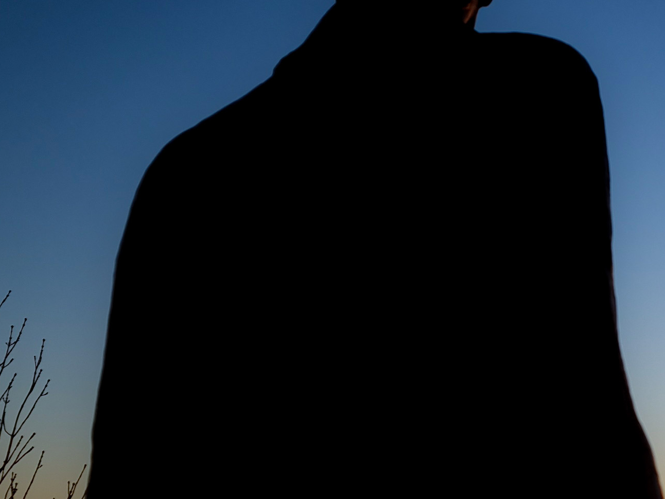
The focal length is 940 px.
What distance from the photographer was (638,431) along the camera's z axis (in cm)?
62

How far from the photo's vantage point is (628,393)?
25.2 inches

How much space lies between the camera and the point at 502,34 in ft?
2.55

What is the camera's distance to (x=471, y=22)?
87 cm

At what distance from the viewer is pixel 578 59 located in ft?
2.51
